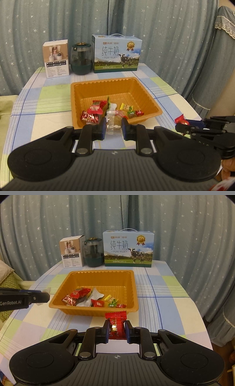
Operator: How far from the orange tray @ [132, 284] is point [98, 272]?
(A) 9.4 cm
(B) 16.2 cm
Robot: B
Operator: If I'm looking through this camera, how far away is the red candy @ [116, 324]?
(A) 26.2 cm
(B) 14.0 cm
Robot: B
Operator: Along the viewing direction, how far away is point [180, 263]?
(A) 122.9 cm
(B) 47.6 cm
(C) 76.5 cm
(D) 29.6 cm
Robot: C
